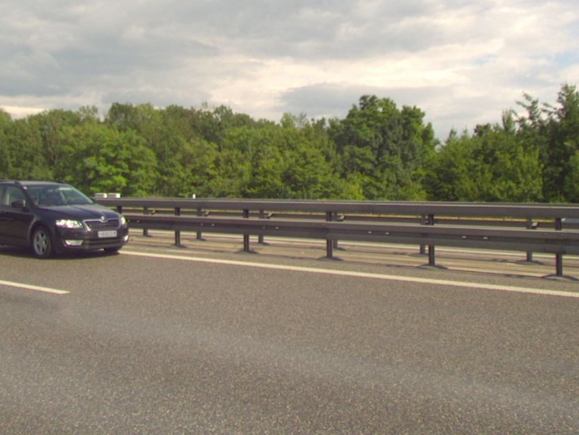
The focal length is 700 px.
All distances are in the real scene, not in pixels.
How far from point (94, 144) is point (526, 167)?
40.0 metres

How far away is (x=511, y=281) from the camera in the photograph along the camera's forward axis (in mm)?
10042

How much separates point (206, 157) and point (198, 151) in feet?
5.73

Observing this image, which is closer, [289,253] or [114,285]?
[114,285]

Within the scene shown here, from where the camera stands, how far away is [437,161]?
70174 mm

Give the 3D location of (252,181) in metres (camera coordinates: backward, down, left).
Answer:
(-63.95, -3.24, 3.44)

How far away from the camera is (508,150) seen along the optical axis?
58.5m

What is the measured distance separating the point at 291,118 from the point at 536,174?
31.8m

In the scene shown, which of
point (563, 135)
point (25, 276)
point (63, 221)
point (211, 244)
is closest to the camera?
point (25, 276)

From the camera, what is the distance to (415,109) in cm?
6925

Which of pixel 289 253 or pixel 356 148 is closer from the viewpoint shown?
pixel 289 253

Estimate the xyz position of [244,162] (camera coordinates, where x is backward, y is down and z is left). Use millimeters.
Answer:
(-71129, -5518, 4666)

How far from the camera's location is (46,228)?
42.0 feet

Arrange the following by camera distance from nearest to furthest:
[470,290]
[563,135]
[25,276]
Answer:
1. [470,290]
2. [25,276]
3. [563,135]

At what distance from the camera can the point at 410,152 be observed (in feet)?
226

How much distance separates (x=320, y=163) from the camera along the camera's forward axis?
2399 inches

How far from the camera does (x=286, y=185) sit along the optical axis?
60.6 meters

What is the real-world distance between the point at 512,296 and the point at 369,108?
205 ft

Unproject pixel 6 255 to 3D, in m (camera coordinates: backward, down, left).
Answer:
(-13.99, 0.76, 5.81)

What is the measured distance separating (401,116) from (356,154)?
764cm

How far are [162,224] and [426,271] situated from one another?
628 cm

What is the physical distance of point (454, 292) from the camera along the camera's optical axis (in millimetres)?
9038

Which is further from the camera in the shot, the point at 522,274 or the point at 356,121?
the point at 356,121
